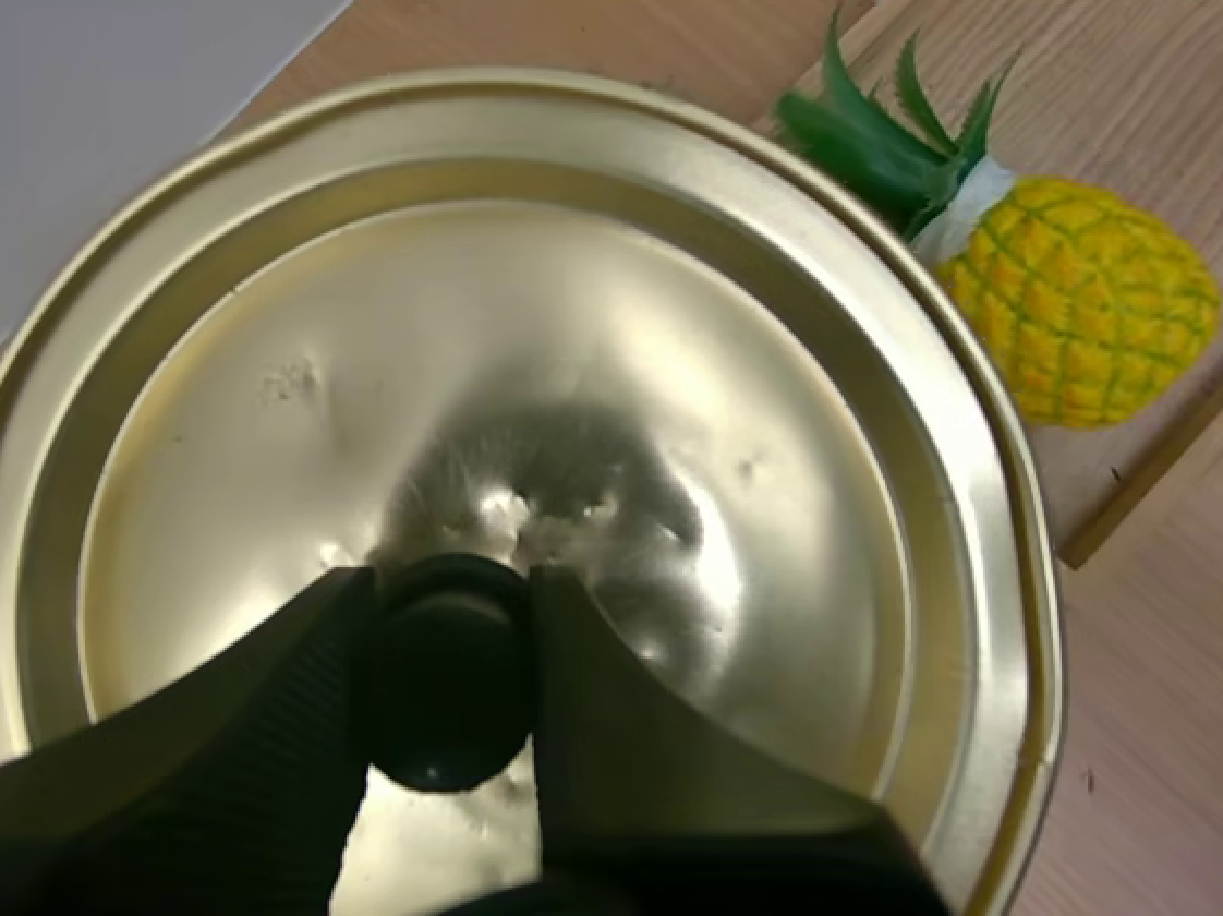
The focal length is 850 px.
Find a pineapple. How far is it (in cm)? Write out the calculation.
Position in the image: (1088, 304)
Edge pixels: (895, 84), (1160, 394)
Apparent size = sqrt((1160 - 895)^2 + (394 - 84)^2) = 408 px
Actual size: about 10.5 cm
Distance from the camera = focal length * actual size / apparent size = 850 * 10.5 / 408 = 21.9 cm
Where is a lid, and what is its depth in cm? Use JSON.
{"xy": [513, 317], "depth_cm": 14.0}
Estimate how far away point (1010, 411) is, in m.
0.124
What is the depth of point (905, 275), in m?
0.127
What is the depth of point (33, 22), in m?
0.320
